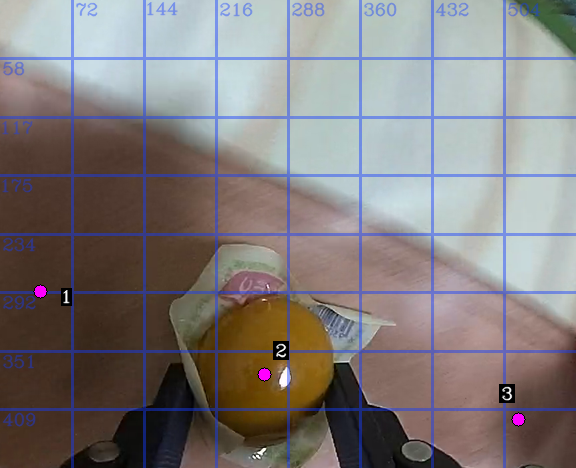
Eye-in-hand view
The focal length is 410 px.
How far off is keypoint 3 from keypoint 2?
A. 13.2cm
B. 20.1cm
A

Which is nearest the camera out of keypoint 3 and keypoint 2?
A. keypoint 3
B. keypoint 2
B

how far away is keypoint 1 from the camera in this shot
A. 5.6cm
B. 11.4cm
B

